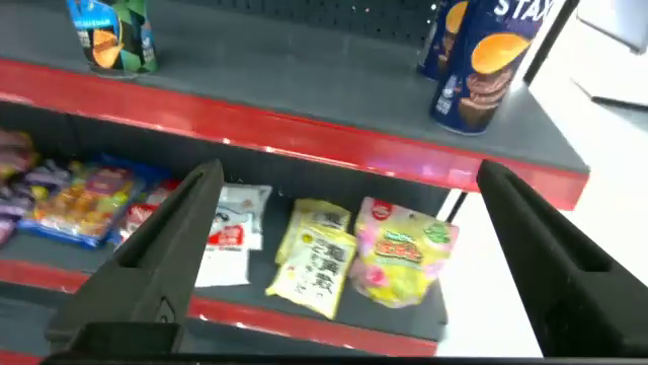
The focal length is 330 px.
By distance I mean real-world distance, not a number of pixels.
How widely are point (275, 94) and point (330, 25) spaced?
27.7 centimetres

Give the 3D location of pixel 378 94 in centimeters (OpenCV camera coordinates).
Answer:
(6.2, -10.2, 38.5)

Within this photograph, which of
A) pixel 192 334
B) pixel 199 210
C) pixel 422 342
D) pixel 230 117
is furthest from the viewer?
pixel 192 334

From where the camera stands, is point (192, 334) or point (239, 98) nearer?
point (239, 98)

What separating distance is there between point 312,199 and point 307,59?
1.386ft

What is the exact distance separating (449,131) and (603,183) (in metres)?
2.243

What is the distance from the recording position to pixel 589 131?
92.32 inches

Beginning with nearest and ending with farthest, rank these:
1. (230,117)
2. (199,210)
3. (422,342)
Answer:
(199,210)
(230,117)
(422,342)

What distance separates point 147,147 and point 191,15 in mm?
367

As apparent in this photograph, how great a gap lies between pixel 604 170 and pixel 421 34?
2.196 meters

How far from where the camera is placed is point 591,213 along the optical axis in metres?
1.782

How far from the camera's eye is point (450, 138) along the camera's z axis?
0.331 metres

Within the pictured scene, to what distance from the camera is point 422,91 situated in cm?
40.9

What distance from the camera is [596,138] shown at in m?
2.299

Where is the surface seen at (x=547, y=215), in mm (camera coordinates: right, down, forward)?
(62, 9, 93)

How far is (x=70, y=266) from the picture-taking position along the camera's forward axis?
24.35 inches

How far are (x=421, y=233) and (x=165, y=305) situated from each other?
0.529m

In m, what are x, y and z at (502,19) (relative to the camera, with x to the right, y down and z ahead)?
(0.148, -0.136, 0.276)

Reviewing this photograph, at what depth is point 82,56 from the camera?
359 millimetres

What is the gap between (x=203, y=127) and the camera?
12.96 inches

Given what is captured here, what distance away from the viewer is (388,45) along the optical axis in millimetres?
538

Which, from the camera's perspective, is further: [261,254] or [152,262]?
[261,254]

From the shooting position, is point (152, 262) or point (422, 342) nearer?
point (152, 262)
